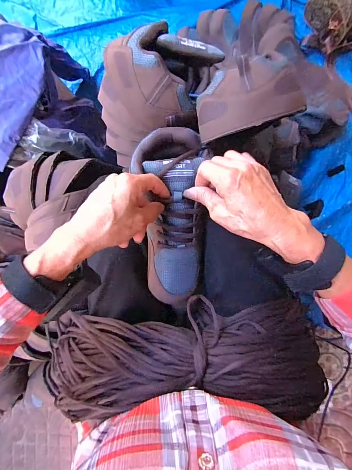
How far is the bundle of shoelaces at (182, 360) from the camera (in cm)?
34.3
